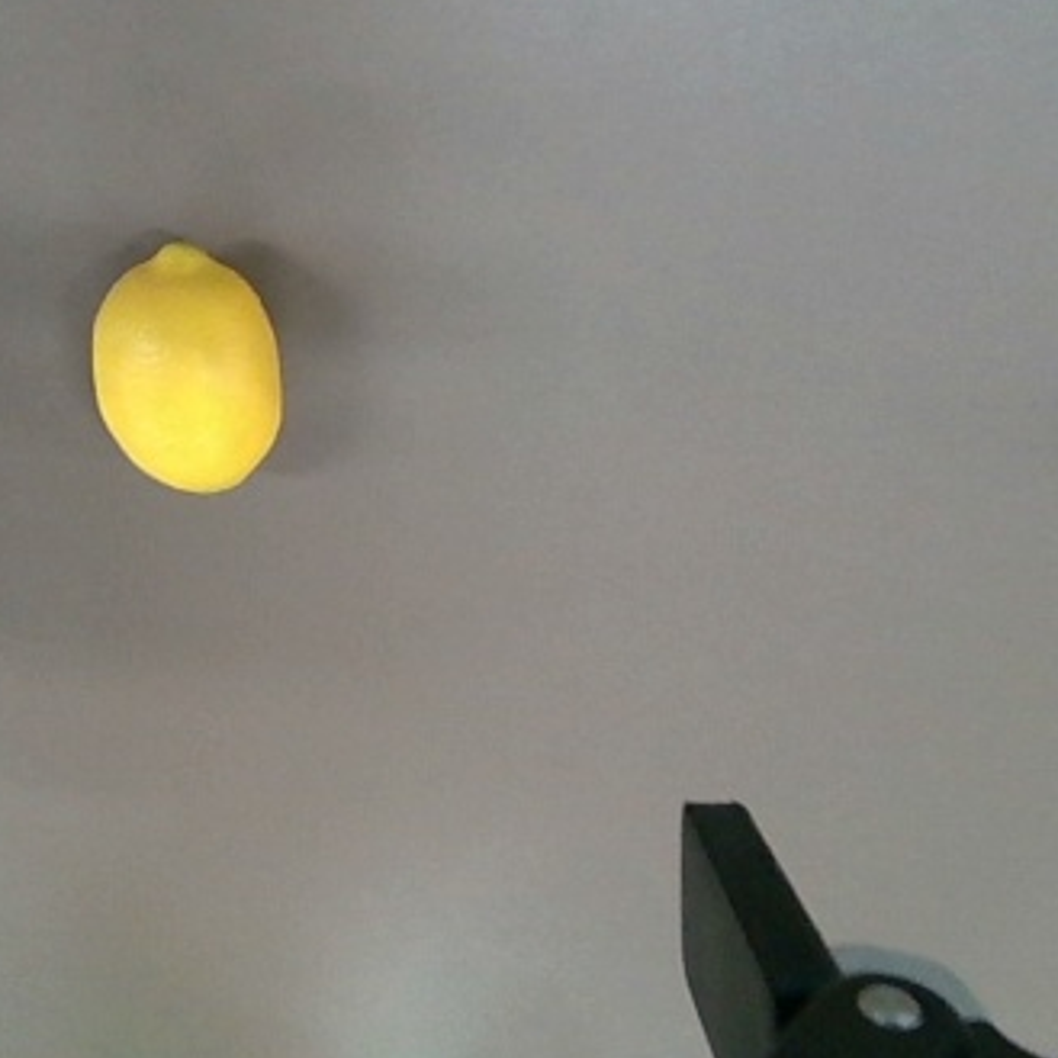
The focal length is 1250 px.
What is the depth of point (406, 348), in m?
0.471
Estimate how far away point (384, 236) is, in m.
0.456
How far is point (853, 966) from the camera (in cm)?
56.9
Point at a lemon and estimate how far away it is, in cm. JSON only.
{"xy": [184, 355], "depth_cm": 41.6}
